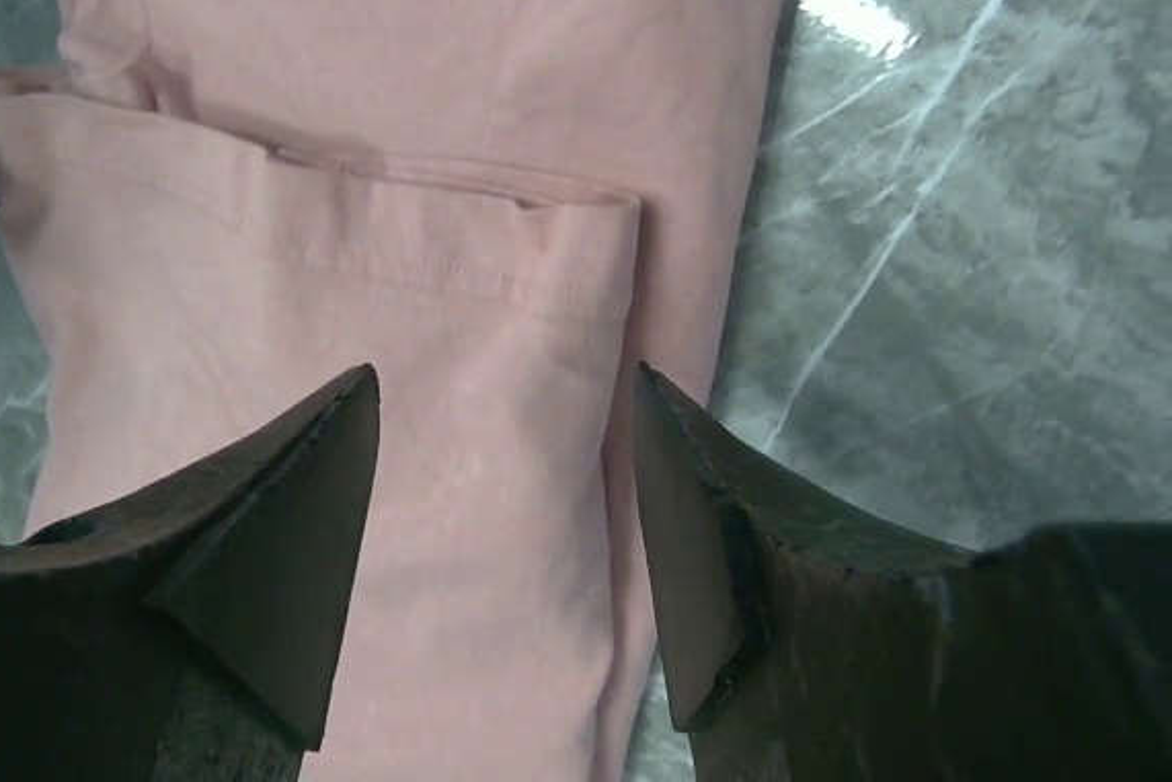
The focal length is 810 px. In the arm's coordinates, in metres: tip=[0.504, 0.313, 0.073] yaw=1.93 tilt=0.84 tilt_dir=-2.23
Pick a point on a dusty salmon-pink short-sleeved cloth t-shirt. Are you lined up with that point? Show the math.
Dusty salmon-pink short-sleeved cloth t-shirt: pixel (407, 89)
Where the gripper would land if lowered straight down: (584, 344)
Offset right in the picture ≈ -0.060 m
Offset up in the picture ≈ 0.057 m
Picture right, in the arm's axes = (cos(yaw), sin(yaw)) = (cos(1.93), sin(1.93)) = (-0.352, 0.936)
Picture up, in the arm's axes = (-sin(yaw), cos(yaw)) = (-0.936, -0.352)
Move = offset right × picture right + offset up × picture up = -0.060 × (-0.352, 0.936) + 0.057 × (-0.936, -0.352) = (-0.032, -0.076) m
Target = tip + move = (0.504, 0.313) + (-0.032, -0.076) = (0.472, 0.237) m
Distance to move = √((-0.032)² + (-0.076)²) = 0.082 m
Lined up (within 0.02 m)? 0.082 ≥ 0.02, so no
